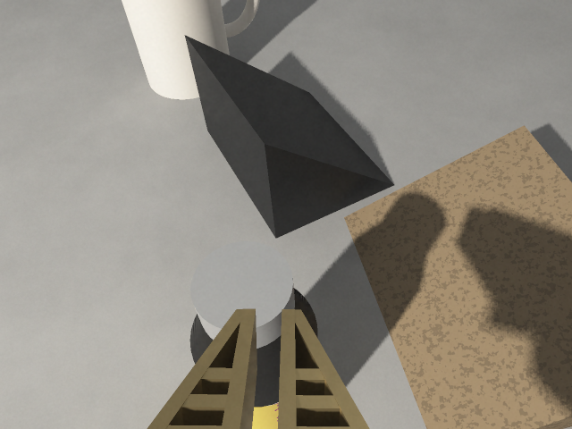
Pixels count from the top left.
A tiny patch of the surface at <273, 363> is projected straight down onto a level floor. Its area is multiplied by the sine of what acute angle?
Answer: 23 deg
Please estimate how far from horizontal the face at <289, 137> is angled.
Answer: 42 deg
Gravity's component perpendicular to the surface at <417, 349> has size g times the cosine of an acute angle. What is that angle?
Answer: 25 deg
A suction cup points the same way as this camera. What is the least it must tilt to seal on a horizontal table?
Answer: 39 deg
